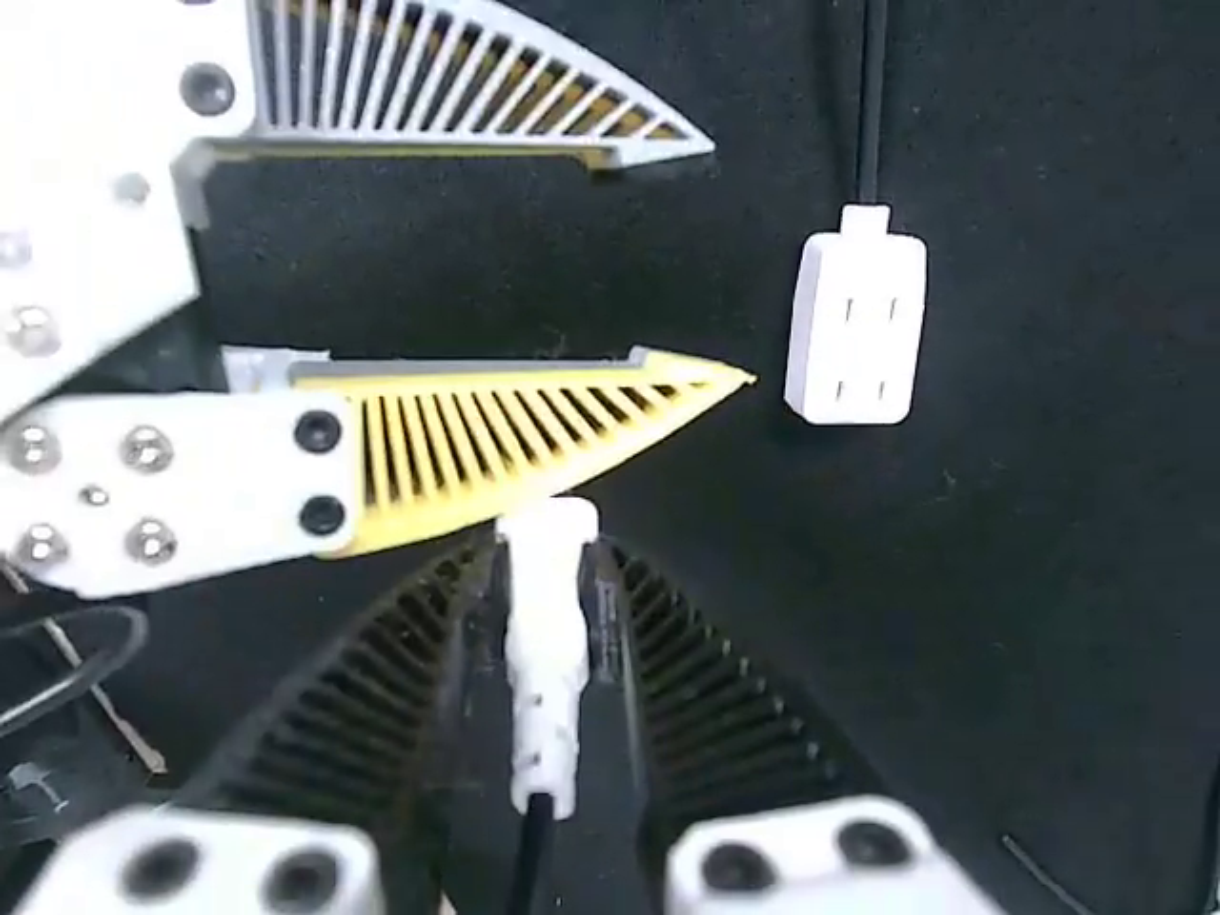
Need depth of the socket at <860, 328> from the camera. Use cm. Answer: The camera is 23.1cm from the socket at <860, 328>.
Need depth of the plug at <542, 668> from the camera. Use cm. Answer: The camera is 12.1cm from the plug at <542, 668>.
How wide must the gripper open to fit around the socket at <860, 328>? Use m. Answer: 0.033m
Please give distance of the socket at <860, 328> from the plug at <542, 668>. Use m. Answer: 0.148m
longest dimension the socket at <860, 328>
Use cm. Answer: around 5.9cm
